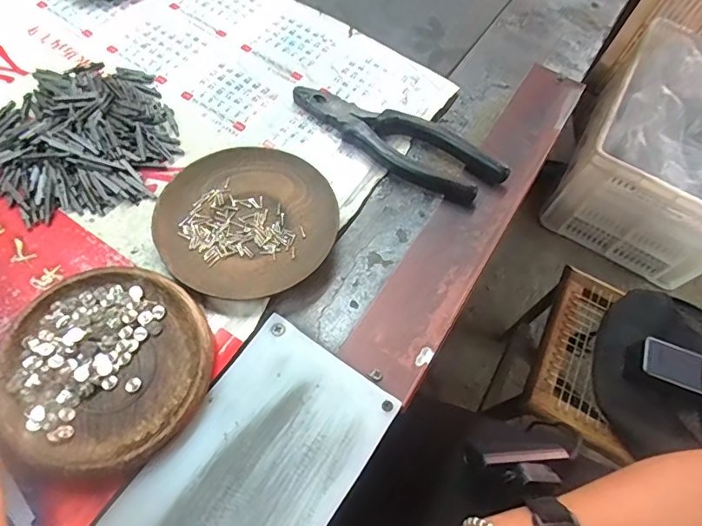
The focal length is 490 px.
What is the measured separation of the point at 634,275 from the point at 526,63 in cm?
88.7

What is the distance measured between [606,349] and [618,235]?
19.30 inches

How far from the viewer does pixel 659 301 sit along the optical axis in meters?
0.722

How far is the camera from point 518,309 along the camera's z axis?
105.7 centimetres

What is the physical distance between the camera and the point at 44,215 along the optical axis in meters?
0.325

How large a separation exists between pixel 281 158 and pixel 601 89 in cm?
143.7

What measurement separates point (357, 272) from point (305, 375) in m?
0.079

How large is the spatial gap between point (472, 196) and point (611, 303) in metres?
0.504

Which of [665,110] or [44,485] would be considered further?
[665,110]

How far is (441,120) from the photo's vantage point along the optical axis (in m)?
0.399

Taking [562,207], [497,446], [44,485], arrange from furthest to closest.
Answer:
[562,207]
[497,446]
[44,485]

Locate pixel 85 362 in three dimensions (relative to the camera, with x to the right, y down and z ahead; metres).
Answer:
(-0.147, 0.055, 0.272)

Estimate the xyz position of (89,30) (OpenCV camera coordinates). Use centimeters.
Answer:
(-21.9, -19.5, 41.2)

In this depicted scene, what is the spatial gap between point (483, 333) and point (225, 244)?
0.817 m

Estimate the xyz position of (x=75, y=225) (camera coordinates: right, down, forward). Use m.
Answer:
(-0.183, -0.025, 0.325)

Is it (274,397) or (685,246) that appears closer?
(274,397)

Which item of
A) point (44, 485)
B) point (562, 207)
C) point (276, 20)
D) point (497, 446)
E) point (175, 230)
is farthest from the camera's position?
point (562, 207)

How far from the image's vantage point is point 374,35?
17.15 inches

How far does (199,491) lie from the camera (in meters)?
0.252

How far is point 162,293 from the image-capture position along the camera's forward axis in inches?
11.63

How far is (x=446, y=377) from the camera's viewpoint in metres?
1.004

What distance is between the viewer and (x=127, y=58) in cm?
40.2

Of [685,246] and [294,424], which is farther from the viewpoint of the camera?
[685,246]
